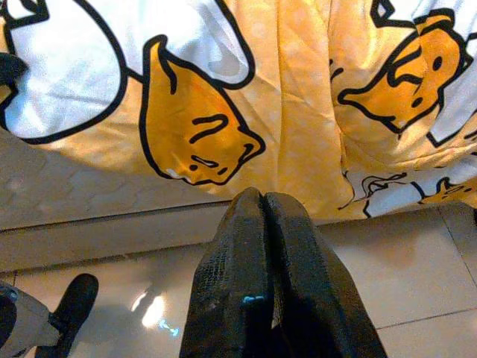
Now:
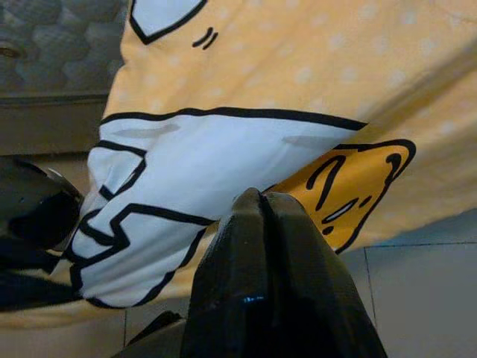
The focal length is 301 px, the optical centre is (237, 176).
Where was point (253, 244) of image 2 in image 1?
on the gripper
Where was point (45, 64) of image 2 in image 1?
out of view
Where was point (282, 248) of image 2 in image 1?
on the gripper
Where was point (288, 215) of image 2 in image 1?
on the gripper
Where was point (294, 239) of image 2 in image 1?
on the gripper
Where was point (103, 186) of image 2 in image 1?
out of view
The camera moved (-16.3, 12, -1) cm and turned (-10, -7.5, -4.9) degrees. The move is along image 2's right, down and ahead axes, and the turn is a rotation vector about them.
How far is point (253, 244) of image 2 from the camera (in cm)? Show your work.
Match in image 1: it moves with the camera, so can't triangulate
Depth by eye ≈ 6.5 cm
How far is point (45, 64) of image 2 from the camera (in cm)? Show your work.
Match in image 1: out of view, so can't triangulate
Depth by eye ≈ 43.0 cm
